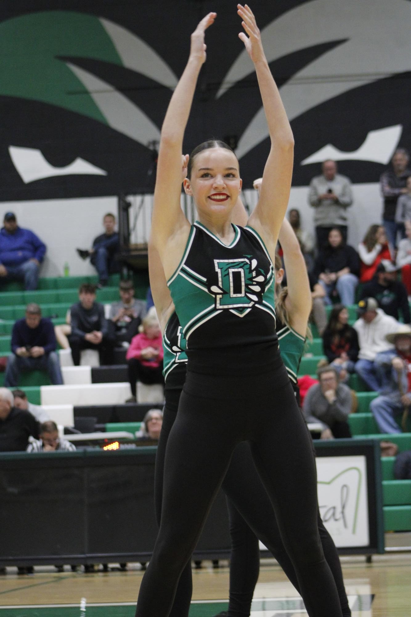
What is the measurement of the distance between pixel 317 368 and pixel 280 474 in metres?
12.4

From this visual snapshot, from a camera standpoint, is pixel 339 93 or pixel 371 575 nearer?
pixel 371 575

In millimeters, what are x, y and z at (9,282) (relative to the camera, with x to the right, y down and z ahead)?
(-3010, -393, 23639)

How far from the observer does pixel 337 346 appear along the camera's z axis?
1774cm

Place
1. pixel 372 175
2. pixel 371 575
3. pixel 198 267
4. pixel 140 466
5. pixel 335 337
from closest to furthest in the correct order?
1. pixel 198 267
2. pixel 371 575
3. pixel 140 466
4. pixel 335 337
5. pixel 372 175

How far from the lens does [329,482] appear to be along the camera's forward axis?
39.2 ft

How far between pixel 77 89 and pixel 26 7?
1.60 m

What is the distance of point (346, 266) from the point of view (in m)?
21.2

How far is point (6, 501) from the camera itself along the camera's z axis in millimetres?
11936

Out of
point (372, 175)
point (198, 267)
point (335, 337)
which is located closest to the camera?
point (198, 267)

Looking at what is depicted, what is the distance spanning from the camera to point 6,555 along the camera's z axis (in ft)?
38.7

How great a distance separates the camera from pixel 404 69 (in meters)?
24.5

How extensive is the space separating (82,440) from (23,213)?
470 inches

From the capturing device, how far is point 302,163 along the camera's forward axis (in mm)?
24661

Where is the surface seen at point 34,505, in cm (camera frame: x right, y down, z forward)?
(-132, 152, 1190)

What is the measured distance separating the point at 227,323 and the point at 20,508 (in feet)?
25.1

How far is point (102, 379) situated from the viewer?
18.9 m

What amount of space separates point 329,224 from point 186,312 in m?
17.8

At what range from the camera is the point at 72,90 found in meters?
25.3

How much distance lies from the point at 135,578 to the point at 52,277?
14.2 meters

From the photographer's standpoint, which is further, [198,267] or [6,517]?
[6,517]

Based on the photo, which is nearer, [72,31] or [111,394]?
[111,394]

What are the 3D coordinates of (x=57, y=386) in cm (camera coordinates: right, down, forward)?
(-176, 93, 1827)
